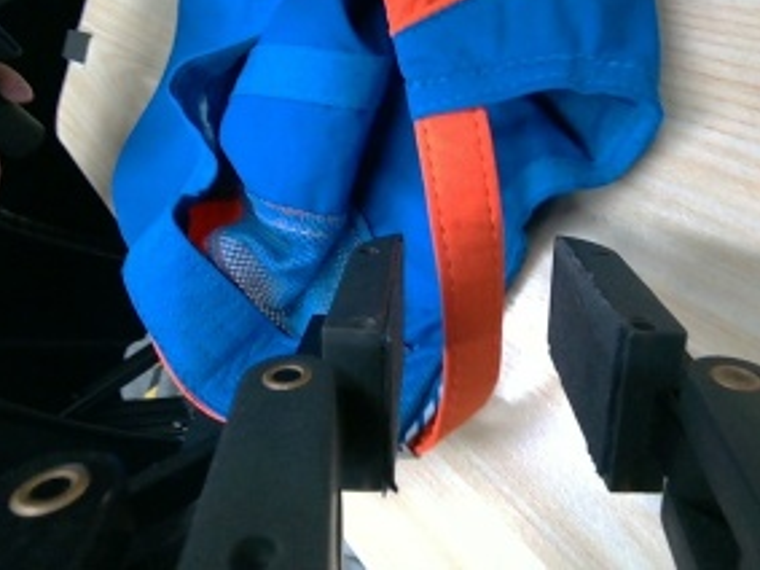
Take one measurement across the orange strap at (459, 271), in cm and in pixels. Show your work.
Actual span ~ 6.7 cm
Opposite edges: (457, 426), (462, 112)
Span in pixels = sqrt((462 - 457)**2 + (426 - 112)**2) = 314 px
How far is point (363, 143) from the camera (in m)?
0.15
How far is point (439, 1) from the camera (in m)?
0.11
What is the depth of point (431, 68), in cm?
11.4
